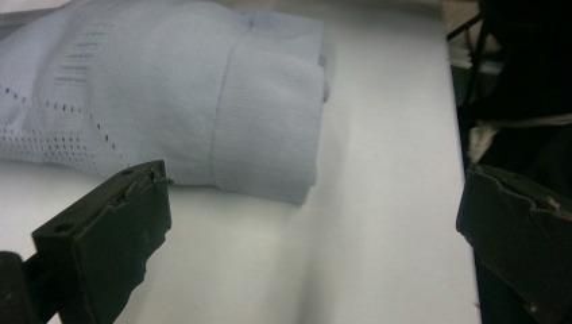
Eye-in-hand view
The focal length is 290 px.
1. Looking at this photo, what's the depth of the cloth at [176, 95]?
15.8 centimeters
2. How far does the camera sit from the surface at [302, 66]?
17.0 centimeters
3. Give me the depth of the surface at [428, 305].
16.3 centimeters
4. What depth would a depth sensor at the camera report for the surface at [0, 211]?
17.9 centimeters
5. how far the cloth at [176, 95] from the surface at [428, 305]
18.2 centimeters
